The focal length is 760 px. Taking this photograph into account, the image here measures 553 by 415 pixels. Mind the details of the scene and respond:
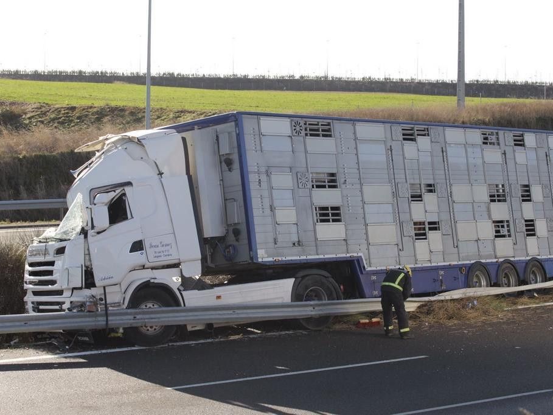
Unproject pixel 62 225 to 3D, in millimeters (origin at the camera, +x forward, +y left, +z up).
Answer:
(12482, 3508, -294)

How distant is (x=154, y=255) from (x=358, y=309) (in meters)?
3.84

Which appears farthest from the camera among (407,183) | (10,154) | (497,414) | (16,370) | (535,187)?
(10,154)

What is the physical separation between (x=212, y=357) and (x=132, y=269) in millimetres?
2083

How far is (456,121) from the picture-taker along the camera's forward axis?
4174cm

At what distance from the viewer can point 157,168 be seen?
42.0ft

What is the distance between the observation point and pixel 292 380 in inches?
383

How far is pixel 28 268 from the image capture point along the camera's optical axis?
12.3 meters

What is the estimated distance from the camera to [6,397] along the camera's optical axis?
28.7ft

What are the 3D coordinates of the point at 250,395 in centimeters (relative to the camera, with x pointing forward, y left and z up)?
(896, 31, -220)

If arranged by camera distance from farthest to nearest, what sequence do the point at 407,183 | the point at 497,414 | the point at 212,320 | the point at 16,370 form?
the point at 407,183 > the point at 212,320 > the point at 16,370 > the point at 497,414

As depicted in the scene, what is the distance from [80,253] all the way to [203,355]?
254 centimetres

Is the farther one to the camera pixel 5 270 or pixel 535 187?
pixel 535 187

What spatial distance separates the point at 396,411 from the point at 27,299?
6.80 metres

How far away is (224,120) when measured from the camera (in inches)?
528

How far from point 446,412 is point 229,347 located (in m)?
4.73

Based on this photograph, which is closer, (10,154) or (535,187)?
(535,187)

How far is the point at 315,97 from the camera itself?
5892 centimetres

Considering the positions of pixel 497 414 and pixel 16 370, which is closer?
pixel 497 414

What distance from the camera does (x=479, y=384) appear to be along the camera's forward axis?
31.0 feet

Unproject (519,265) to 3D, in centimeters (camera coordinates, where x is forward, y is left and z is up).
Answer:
(1756, -558, -133)

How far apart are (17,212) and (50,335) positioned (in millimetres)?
16600

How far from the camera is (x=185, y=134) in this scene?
45.1ft
